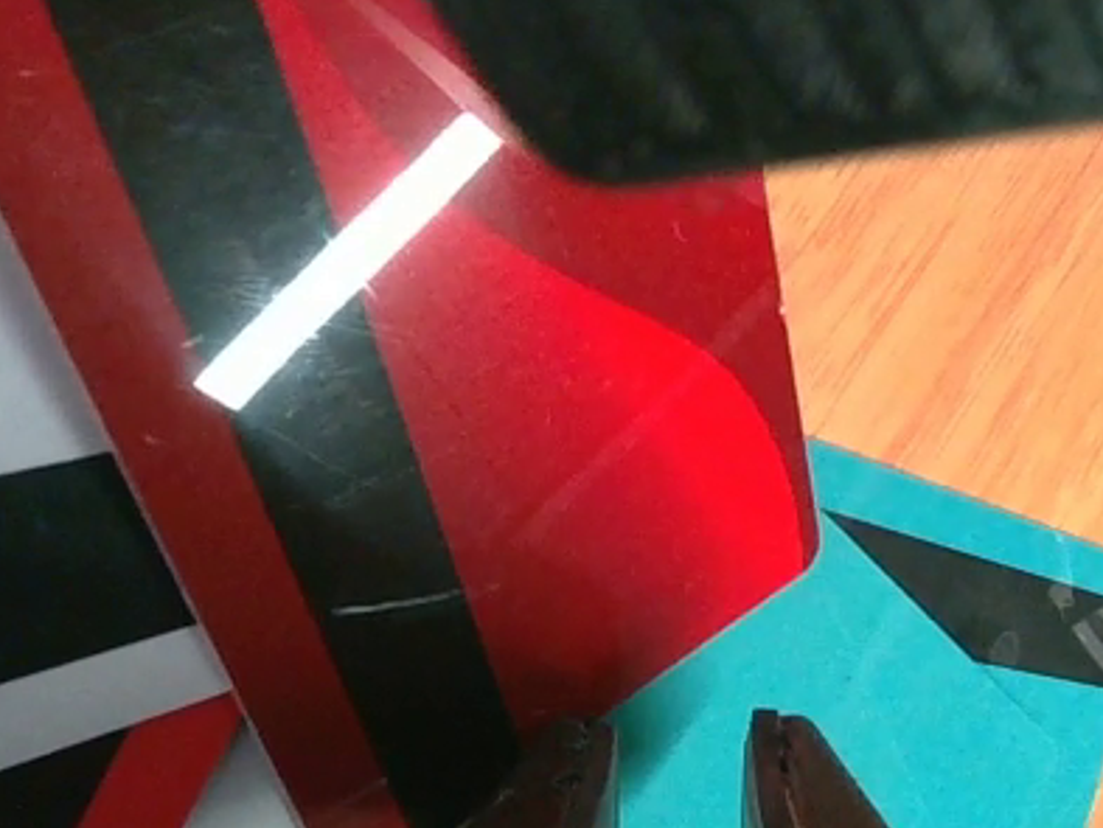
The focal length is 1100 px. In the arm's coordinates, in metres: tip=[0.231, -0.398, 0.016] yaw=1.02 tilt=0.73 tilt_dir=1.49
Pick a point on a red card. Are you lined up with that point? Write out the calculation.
Red card: at (444, 402)
Going straight down, the gripper lands at: (631, 747)
Gap right in the picture ~ -0.020 m
Gap up in the picture ~ 0.035 m
Picture right, in the arm's axes = (cos(yaw), sin(yaw)) = (cos(1.02), sin(1.02)) = (0.523, 0.852)
Picture up, in the arm's axes = (-sin(yaw), cos(yaw)) = (-0.852, 0.523)
Move = gap right * picture right + gap up * picture up = -0.020 * (0.523, 0.852) + 0.035 * (-0.852, 0.523) = (-0.040, 0.001) m
Goal = tip + move = (0.231, -0.398) + (-0.040, 0.001) = (0.191, -0.397) m
Length of the move = sqrt((-0.040)**2 + 0.001**2) = 0.040 m
Lined up (within 0.02 m)? 0.040 >= 0.02, so no
